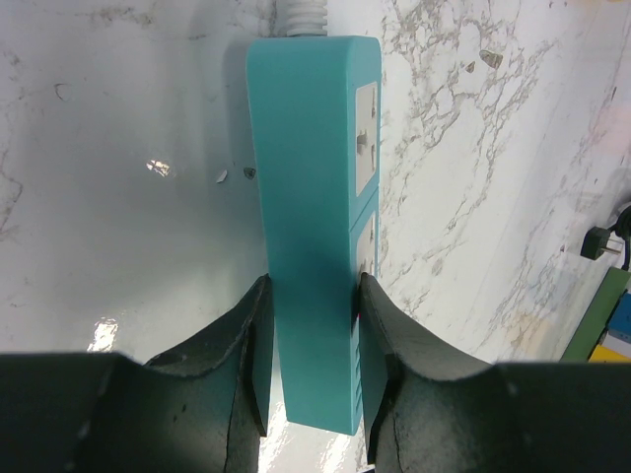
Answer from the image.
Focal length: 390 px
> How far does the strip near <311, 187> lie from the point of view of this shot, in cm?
Around 11.7 cm.
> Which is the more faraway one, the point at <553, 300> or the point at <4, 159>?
The point at <553, 300>.
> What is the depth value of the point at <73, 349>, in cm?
Around 13.1 cm.
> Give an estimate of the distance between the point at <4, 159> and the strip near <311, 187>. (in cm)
Around 8.4 cm.
